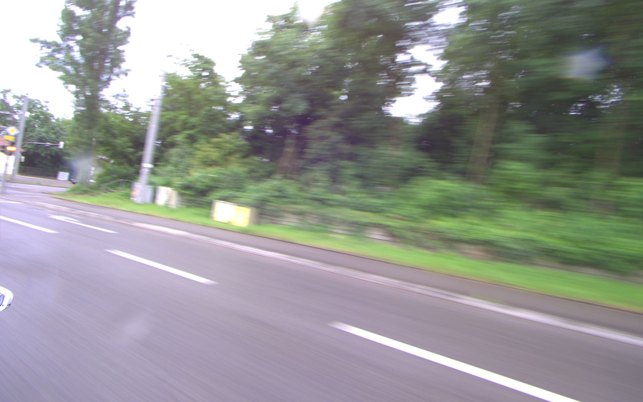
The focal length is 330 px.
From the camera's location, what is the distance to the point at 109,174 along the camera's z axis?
91.4ft

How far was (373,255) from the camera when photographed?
10.6 meters

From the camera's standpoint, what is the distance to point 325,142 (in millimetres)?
17476

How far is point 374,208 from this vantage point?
1307 centimetres

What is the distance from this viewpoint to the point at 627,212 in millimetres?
9883

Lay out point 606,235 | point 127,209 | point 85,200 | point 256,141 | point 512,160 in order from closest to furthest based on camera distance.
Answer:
point 606,235, point 512,160, point 127,209, point 85,200, point 256,141

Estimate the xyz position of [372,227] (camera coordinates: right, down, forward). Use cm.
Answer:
(193, 67, 1283)

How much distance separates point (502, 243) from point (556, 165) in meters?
6.37

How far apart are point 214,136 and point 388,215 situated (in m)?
20.3

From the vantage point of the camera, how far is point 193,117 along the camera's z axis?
2912 centimetres

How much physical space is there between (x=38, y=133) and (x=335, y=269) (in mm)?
69446

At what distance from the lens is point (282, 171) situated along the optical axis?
20413 millimetres

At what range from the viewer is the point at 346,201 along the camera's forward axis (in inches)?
568

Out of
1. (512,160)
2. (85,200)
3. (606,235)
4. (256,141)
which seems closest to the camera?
(606,235)

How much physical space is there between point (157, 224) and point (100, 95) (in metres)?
18.7

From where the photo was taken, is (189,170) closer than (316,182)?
No

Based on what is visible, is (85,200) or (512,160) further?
(85,200)

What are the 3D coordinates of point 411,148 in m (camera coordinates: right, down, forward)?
(4.56, -3.04, 16.93)

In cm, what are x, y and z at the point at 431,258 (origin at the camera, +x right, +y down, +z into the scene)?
(337, 145, 1024)

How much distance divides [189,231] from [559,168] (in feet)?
47.7

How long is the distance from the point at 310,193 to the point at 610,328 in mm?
10849

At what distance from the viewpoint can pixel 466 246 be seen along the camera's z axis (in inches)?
436

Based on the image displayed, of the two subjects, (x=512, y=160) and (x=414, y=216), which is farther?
(x=512, y=160)
